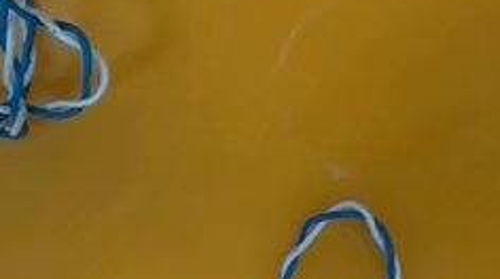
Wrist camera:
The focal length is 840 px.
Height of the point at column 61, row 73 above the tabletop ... 0.0 centimetres
